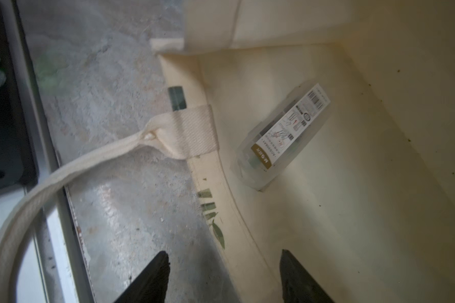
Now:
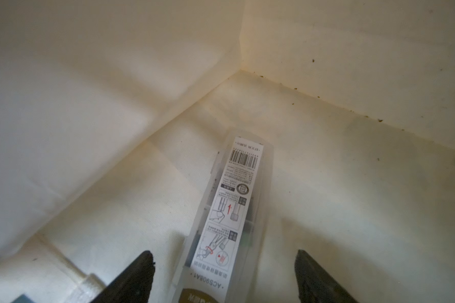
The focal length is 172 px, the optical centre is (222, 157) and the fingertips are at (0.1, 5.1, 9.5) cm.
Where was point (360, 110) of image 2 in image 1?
[401, 126]
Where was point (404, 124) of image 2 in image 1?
[421, 151]
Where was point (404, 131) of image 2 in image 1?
[418, 155]
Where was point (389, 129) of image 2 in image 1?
[410, 149]
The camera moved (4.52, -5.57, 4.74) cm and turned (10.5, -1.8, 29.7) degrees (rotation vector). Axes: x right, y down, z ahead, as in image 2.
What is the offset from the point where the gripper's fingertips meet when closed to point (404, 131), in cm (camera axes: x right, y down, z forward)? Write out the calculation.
Same point in image 1: (418, 155)
Lens distortion: small, but non-square pixels can throw off triangulation
Depth ~ 16.2 cm
Right of the camera ~ 17.2 cm
Down from the camera ~ -2.3 cm
From the fingertips = (right, down, depth) - fingertips = (17.2, -2.3, 16.2) - (0.1, 5.1, 9.5) = (17.1, -7.4, 6.7) cm
Between the fingers? no
